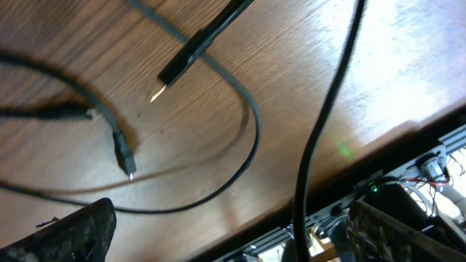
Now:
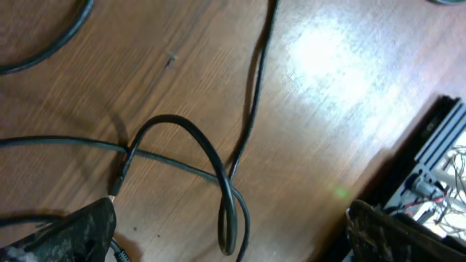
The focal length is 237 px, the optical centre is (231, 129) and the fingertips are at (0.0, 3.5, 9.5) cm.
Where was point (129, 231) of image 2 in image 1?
[132, 117]
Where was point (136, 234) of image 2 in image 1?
[138, 122]
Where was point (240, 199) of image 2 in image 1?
[258, 120]
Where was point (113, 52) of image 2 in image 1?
out of view
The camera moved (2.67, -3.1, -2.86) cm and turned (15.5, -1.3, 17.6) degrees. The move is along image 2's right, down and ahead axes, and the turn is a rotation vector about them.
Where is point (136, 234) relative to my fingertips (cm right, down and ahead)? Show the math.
In image 1: (138, 122)
Lens distortion: small, but the point shifts too little to triangulate reliably
Depth by eye ≈ 23.7 cm
Right of the camera = (x − centre x) × depth / focal length = (136 − 231) × 23.7 / 237 = -9.5 cm
Down from the camera = (y − centre y) × depth / focal length = (234 − 129) × 23.7 / 237 = 10.5 cm
From the fingertips = (right, down, depth) − fingertips = (-9.5, 10.5, 23.7) − (0.0, 3.5, 9.5) = (-9.5, 7.0, 14.2) cm
Is that point where the fingertips would close? no
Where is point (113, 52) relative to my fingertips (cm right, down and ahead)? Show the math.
In image 1: out of view, so can't triangulate
Depth by eye ≈ 17.9 cm
Right of the camera = (x − centre x) × depth / focal length = (113 − 231) × 17.9 / 237 = -8.9 cm
Down from the camera = (y − centre y) × depth / focal length = (52 − 129) × 17.9 / 237 = -5.8 cm
From the fingertips = (right, down, depth) − fingertips = (-8.9, -5.8, 17.9) − (0.0, 3.5, 9.5) = (-8.9, -9.3, 8.4) cm
Is that point where the fingertips would close? no
